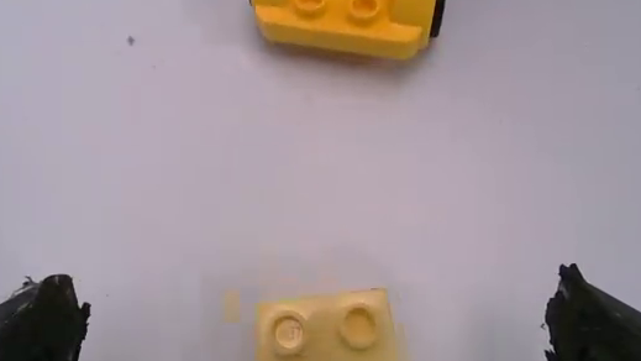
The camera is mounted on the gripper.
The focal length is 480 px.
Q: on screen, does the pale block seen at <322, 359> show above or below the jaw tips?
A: Below.
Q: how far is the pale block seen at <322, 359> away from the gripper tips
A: 2.2 centimetres.
